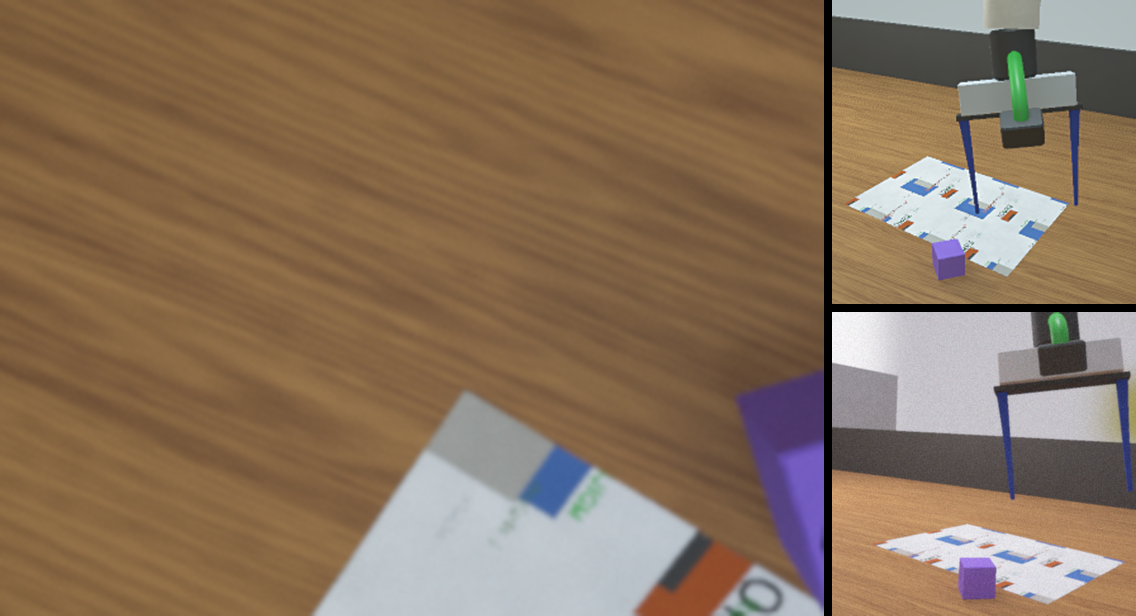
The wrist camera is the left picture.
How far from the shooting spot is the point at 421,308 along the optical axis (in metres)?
0.226

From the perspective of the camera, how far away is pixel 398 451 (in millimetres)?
234

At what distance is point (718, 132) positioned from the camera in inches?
8.47

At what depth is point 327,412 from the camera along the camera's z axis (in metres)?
0.233

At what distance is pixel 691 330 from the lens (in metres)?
0.224

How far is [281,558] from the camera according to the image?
0.241 m

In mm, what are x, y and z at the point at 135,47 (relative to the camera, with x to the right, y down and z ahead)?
(-56, -53, 217)

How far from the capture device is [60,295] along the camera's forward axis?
0.230 metres

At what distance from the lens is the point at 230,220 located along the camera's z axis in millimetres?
224

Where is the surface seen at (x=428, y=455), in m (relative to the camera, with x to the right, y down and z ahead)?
(0.003, 0.031, 0.233)

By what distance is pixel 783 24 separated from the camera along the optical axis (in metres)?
0.210
